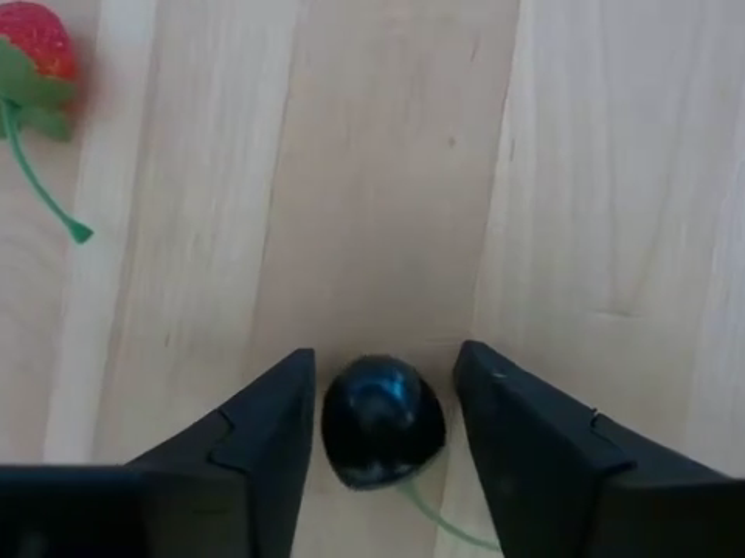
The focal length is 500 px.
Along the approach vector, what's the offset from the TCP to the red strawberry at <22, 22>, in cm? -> about 0.8 cm
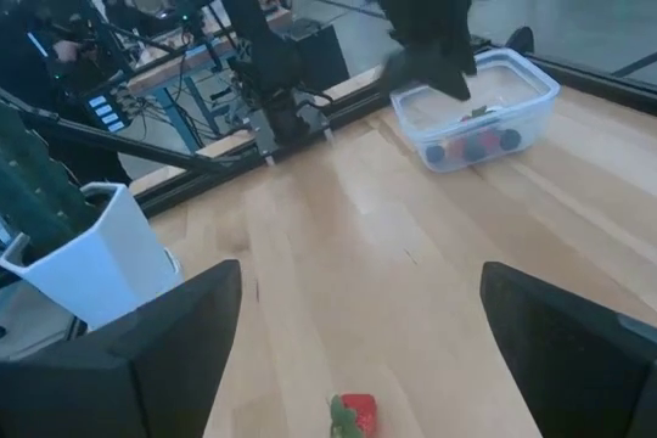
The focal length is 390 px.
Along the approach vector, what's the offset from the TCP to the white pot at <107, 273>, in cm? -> about 25.8 cm
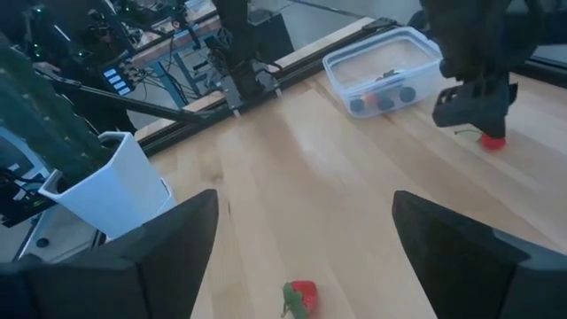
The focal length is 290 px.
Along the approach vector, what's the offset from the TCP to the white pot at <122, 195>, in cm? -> about 25.9 cm
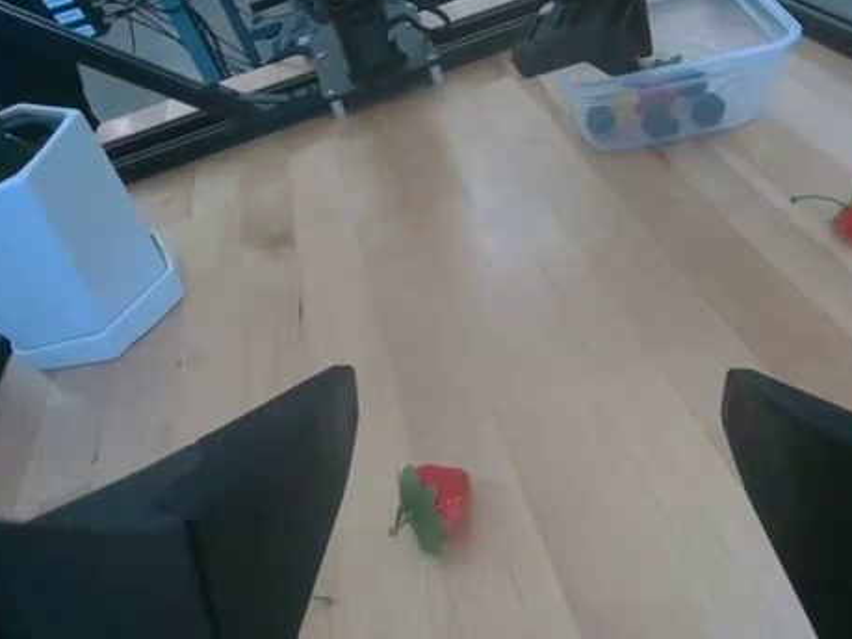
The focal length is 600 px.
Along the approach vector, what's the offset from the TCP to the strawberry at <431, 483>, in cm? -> about 13.1 cm
